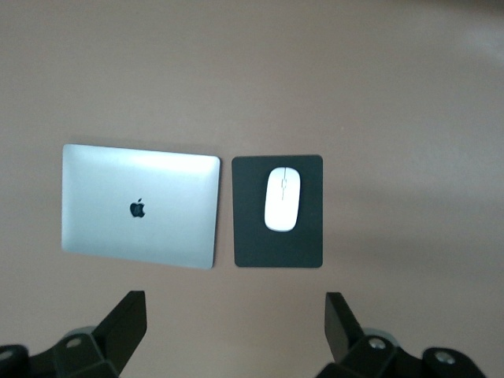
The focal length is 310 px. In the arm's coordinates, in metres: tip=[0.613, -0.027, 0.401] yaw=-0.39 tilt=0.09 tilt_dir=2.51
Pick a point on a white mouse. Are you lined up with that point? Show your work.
White mouse: pixel (284, 180)
Where the gripper would land: (267, 212)
Gap right in the picture ≈ 0.032 m
Gap up in the picture ≈ 0.056 m
Picture right, in the arm's axes = (cos(yaw), sin(yaw)) = (cos(-0.39), sin(-0.39)) = (0.925, -0.380)
Picture up, in the arm's axes = (-sin(yaw), cos(yaw)) = (0.380, 0.925)
Move = gap right × picture right + gap up × picture up = 0.032 × (0.925, -0.380) + 0.056 × (0.380, 0.925) = (0.051, 0.040) m
New position = tip + move = (0.613, -0.027) + (0.051, 0.040) = (0.664, 0.013) m
Distance to move = √(0.051² + 0.040²) = 0.065 m
Lined up (within 0.02 m)? 0.065 ≥ 0.02, so no
